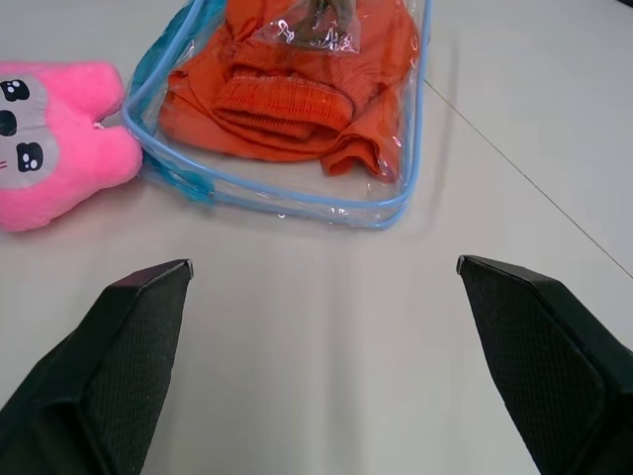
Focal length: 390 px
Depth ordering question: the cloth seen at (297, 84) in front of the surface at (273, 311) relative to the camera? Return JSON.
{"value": false}
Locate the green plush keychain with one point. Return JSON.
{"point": null}
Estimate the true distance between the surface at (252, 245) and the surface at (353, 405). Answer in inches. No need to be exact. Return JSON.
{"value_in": 4}
